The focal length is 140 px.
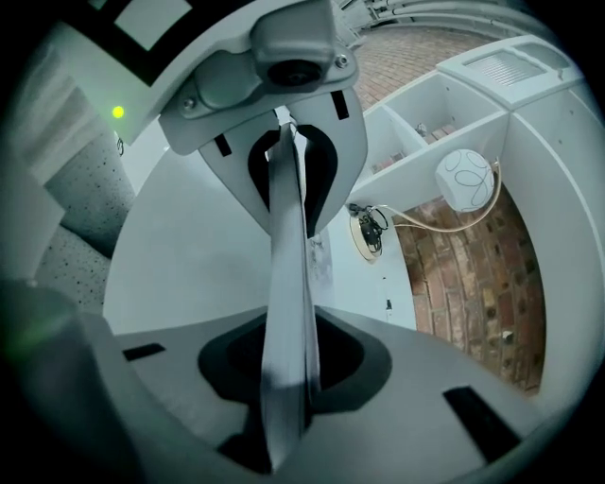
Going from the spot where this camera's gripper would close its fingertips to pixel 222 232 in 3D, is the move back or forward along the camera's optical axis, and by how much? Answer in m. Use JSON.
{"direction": "forward", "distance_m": 0.029}

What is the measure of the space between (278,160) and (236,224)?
9.0 cm

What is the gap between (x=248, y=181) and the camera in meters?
0.079

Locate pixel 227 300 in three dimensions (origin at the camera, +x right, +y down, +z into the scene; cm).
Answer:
(-6.9, 5.9, 11.7)

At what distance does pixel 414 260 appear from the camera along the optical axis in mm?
434

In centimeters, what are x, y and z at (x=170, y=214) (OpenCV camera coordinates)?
(-12.6, -2.2, 10.7)

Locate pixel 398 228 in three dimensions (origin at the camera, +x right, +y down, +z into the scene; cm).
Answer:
(38.4, -3.5, 50.7)

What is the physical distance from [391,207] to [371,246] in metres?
0.164

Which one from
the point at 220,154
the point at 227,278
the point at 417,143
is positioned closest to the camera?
the point at 220,154

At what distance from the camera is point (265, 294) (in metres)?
0.141

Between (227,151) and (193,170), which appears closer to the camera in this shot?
(227,151)

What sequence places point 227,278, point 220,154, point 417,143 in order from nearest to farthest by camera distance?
point 220,154
point 227,278
point 417,143

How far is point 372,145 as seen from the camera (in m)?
0.461

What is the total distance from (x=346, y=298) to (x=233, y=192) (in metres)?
0.255

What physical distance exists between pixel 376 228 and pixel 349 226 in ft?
0.265

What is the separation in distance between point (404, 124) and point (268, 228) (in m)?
0.439

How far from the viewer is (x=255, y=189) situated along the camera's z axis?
0.083 meters

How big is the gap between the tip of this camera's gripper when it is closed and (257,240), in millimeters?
84

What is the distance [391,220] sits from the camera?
1.515 ft

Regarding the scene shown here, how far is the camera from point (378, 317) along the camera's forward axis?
327 millimetres

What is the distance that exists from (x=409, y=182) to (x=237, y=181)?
1.312ft

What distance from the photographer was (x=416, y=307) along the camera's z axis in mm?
383

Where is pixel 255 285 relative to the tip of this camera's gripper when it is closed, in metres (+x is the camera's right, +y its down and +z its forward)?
(-0.041, -0.004, 0.032)

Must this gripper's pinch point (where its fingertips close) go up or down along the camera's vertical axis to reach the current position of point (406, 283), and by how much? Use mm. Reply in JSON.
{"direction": "down", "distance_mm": 91}

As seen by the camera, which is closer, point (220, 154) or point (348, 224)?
point (220, 154)

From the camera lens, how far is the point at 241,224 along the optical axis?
15.2 centimetres
